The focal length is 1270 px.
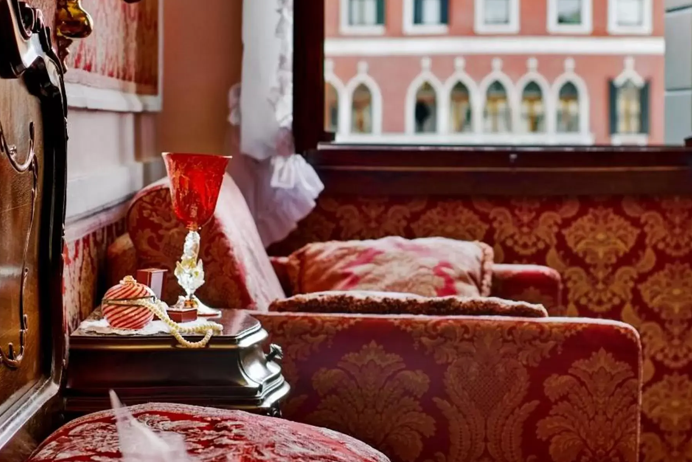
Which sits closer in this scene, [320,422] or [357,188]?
[320,422]

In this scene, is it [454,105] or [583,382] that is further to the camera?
[454,105]

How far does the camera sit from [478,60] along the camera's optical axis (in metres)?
5.49

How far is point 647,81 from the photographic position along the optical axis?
5.35m

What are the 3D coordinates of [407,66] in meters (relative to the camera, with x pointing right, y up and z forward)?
(0.27, 0.72, 5.54)

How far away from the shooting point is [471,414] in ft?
8.17

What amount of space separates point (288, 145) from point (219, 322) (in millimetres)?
1598

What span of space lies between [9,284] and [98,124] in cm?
152

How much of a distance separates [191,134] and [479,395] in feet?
5.86

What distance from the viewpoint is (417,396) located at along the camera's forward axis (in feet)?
8.18

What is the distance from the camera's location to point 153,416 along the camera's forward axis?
138 centimetres

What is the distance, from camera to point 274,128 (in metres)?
3.82

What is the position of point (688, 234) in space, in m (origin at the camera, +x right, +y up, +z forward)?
(1.08, -0.01, 3.97)

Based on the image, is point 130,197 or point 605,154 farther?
point 605,154

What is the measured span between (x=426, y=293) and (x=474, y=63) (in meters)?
2.50

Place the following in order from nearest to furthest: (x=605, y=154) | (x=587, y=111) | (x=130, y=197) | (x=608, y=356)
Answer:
(x=608, y=356), (x=130, y=197), (x=605, y=154), (x=587, y=111)

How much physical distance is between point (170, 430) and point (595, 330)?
4.38ft

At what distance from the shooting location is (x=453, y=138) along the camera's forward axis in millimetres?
5267

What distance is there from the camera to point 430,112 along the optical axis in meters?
5.84

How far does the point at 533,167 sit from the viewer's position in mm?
3981

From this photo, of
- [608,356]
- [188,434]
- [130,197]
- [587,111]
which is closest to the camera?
[188,434]

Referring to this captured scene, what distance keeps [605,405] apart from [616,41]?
312 cm

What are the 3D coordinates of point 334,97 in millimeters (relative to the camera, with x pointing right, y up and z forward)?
(-48, 576, 5504)
